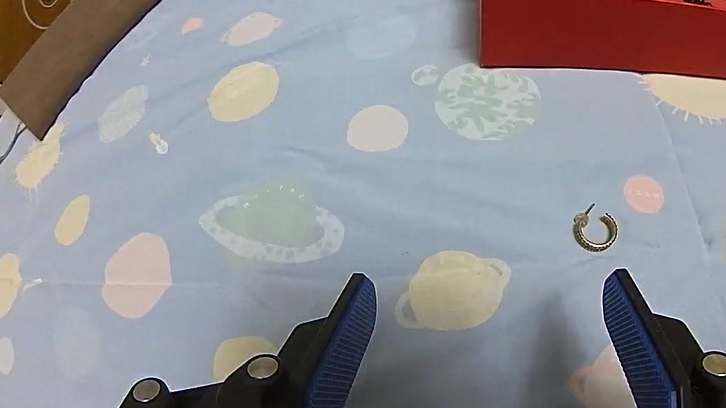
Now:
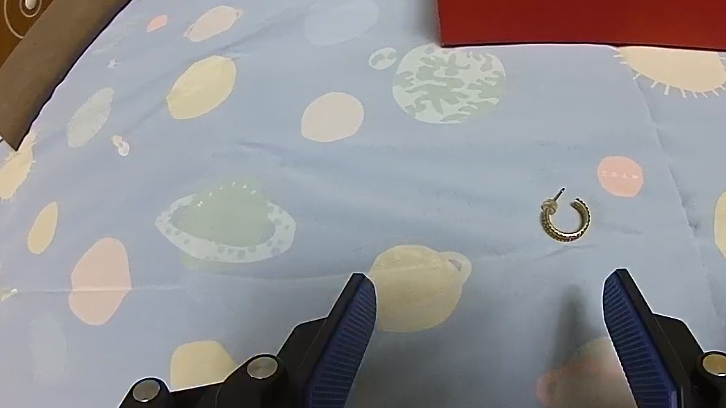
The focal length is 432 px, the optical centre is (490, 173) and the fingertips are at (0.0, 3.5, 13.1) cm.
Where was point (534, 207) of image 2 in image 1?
[567, 220]
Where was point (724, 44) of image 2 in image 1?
out of view
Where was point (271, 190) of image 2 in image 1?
[318, 195]
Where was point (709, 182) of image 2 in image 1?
[722, 202]
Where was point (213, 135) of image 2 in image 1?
[256, 139]
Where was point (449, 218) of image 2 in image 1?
[490, 227]
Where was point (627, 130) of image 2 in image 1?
[649, 152]
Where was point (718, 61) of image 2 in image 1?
out of view
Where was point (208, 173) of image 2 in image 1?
[252, 175]
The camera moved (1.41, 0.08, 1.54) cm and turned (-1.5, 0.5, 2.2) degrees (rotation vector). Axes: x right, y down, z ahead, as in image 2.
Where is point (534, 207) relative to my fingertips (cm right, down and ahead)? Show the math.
Match in image 1: (567, 220)
Lens distortion: small
Without the rotation = (567, 220) rotated by (1.5, -0.5, -2.2) degrees = (564, 206)
Disparity in x = 564 - 534 = 30 px
Pixels from centre = 564 - 490 = 74 px
Depth = (focal length · move right - pixels from centre · move ahead) / disparity = (432 · 1.41 - 74 · 1.54) / 30 = (609.12 - 113.96) / 30 = 495.16 / 30 = 16.5 cm
Right of the camera = (x - centre x) · depth / focal length = (534 - 490) · 16.5 / 432 = 1.7 cm
Down from the camera = (y - centre y) · depth / focal length = (207 - 173) · 16.5 / 432 = 1.3 cm
Offset = (right, down, depth) - fingertips = (1.7, 1.3, 16.5) - (0.0, 3.5, 13.1) = (1.7, -2.2, 3.4) cm
Between the fingers? no
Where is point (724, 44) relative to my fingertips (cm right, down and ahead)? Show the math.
Match in image 1: out of view, so can't triangulate
Estimated depth ≈ 20.4 cm
Right of the camera ≈ 12.8 cm
Down from the camera ≈ -7.1 cm
Offset = (right, down, depth) - fingertips = (12.8, -7.1, 20.4) - (0.0, 3.5, 13.1) = (12.8, -10.6, 7.3) cm
Between the fingers? no
